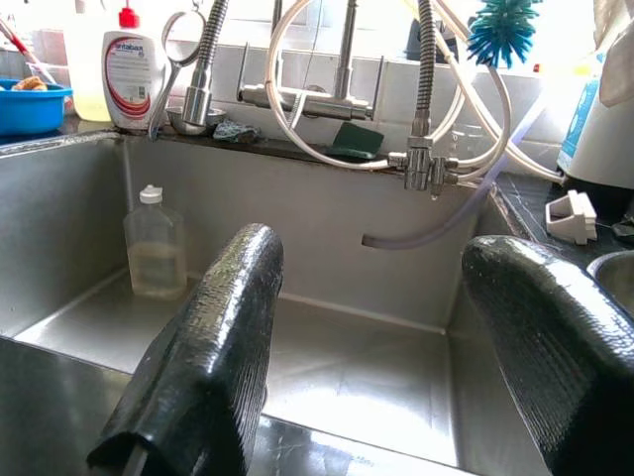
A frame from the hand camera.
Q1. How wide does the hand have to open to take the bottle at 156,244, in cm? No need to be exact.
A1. 8 cm or so.

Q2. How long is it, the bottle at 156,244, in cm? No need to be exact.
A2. close to 17 cm

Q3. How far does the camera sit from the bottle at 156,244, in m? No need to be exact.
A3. It's roughly 0.57 m from the lens.

